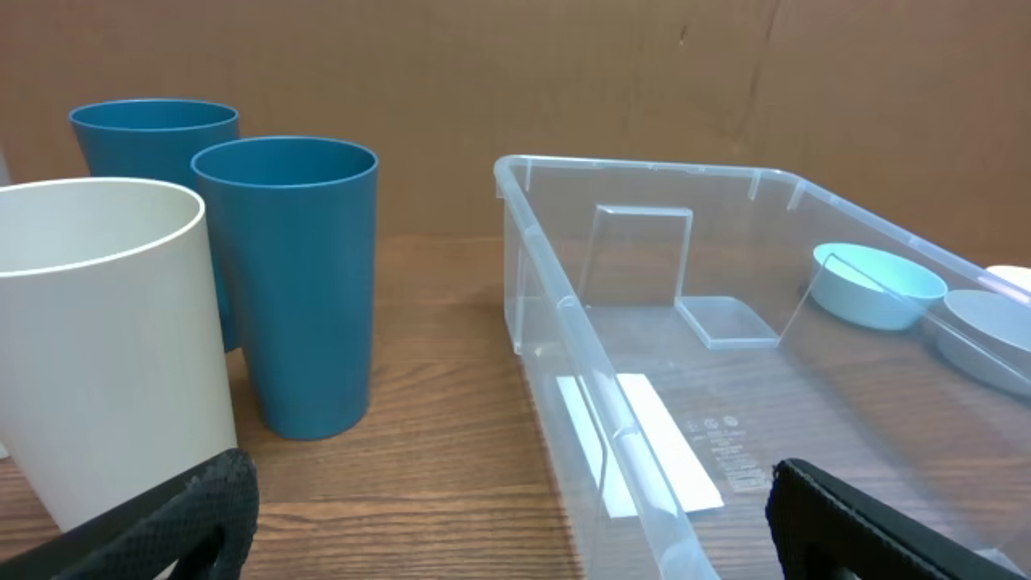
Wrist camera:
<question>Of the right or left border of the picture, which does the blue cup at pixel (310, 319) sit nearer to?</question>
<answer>Left</answer>
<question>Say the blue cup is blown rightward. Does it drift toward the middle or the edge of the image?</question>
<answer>The middle</answer>
